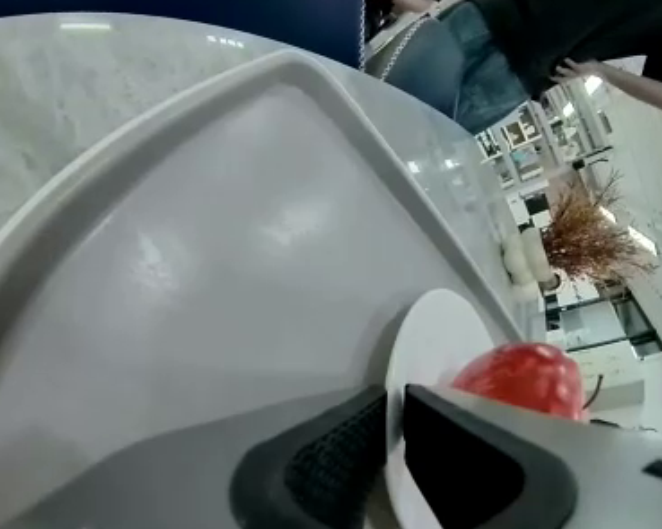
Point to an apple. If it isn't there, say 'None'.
x=522, y=377

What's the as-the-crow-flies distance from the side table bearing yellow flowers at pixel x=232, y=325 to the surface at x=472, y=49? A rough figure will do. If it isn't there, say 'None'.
None

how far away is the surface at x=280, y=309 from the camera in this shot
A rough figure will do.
Approximately 10 cm.

